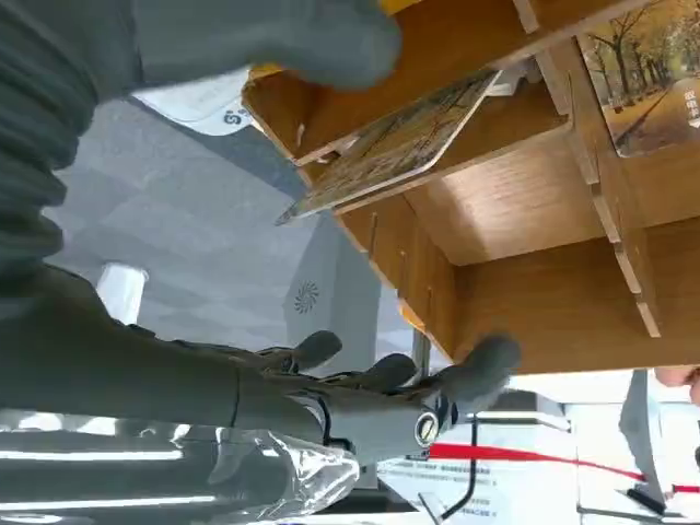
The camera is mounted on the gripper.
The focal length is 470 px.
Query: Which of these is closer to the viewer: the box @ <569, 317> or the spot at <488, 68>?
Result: The spot at <488, 68>.
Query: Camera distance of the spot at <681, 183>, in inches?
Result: 6.8 in.
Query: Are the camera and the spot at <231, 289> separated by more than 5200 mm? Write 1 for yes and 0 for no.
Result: 0
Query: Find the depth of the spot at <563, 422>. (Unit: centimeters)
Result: 473.2 cm.
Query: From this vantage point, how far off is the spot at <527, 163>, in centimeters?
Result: 19.9 cm.
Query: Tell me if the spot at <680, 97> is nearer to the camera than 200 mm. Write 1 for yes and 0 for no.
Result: 1
